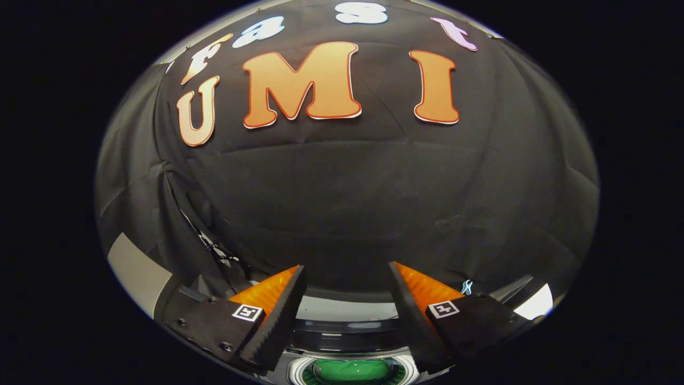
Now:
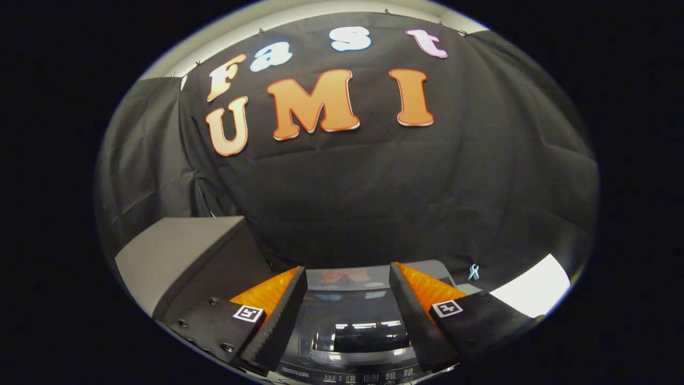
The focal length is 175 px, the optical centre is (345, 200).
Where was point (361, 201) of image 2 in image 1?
[353, 213]
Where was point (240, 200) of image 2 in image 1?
[212, 198]
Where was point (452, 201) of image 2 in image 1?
[461, 218]
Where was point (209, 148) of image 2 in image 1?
[179, 137]
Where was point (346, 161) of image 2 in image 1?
[338, 161]
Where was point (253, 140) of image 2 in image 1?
[221, 128]
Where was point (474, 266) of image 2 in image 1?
[468, 282]
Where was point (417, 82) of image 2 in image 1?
[444, 69]
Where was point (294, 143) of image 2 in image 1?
[271, 133]
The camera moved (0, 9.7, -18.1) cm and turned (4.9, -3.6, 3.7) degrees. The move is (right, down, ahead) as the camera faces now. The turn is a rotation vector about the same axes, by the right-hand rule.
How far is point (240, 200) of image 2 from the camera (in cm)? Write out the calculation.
In image 1: (212, 198)
Lens distortion: too large to triangulate
Depth: about 88.6 cm
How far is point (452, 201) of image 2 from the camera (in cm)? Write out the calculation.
In image 1: (461, 218)
Lens distortion: too large to triangulate
Depth: about 74.5 cm
